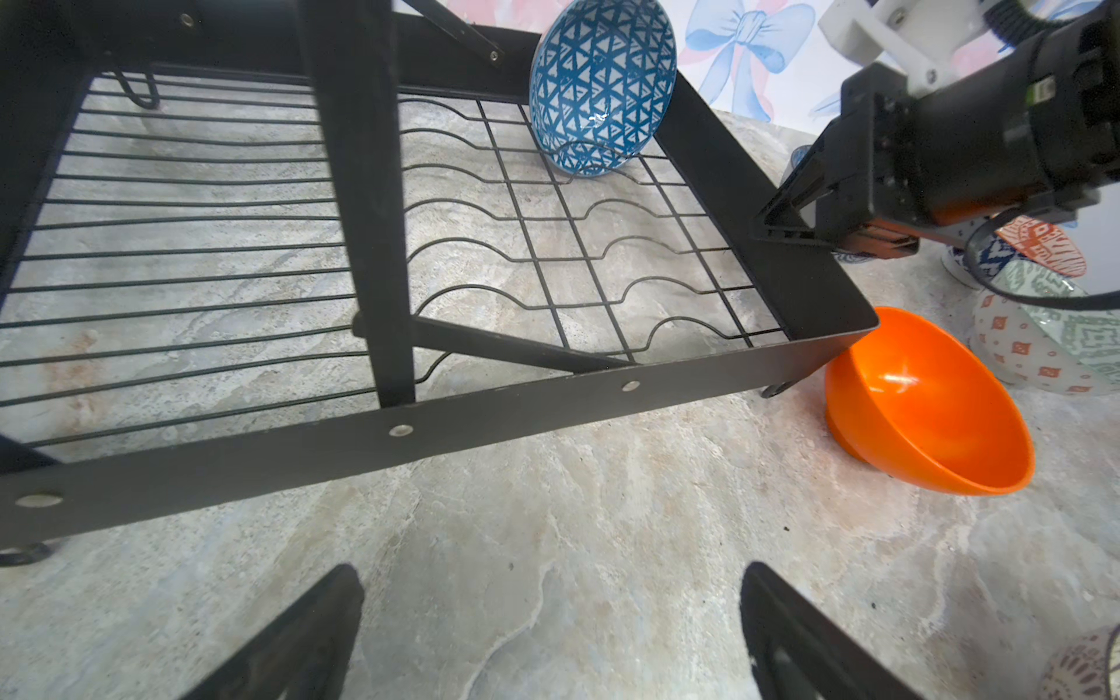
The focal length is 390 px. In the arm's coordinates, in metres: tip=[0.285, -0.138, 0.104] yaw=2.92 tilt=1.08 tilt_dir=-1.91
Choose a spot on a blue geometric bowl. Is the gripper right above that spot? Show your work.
Blue geometric bowl: pixel (604, 62)
Spot straight below the gripper: (498, 615)
Error right in the picture ≈ 0.049 m
Error up in the picture ≈ 0.339 m
Picture right, in the arm's axes = (cos(yaw), sin(yaw)) = (cos(2.92), sin(2.92)) = (-0.976, 0.220)
Picture up, in the arm's axes = (-sin(yaw), cos(yaw)) = (-0.220, -0.976)
Move = error right × picture right + error up × picture up = 0.049 × (-0.976, 0.220) + 0.339 × (-0.220, -0.976) = (-0.122, -0.320) m
New position = tip + move = (0.285, -0.138) + (-0.122, -0.320) = (0.163, -0.458) m
Distance to move = √((-0.122)² + (-0.320)²) = 0.342 m
Lined up (within 0.02 m)? 0.342 ≥ 0.02, so no
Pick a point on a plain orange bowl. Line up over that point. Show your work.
Plain orange bowl: pixel (923, 414)
Spot straight below the gripper: (498, 615)
Error right in the picture ≈ 0.281 m
Error up in the picture ≈ 0.110 m
Picture right, in the arm's axes = (cos(yaw), sin(yaw)) = (cos(2.92), sin(2.92)) = (-0.976, 0.220)
Picture up, in the arm's axes = (-sin(yaw), cos(yaw)) = (-0.220, -0.976)
Move = error right × picture right + error up × picture up = 0.281 × (-0.976, 0.220) + 0.110 × (-0.220, -0.976) = (-0.298, -0.046) m
New position = tip + move = (0.285, -0.138) + (-0.298, -0.046) = (-0.013, -0.184) m
Distance to move = √((-0.298)² + (-0.046)²) = 0.302 m
Lined up already (within 0.02 m)? 0.302 ≥ 0.02, so no
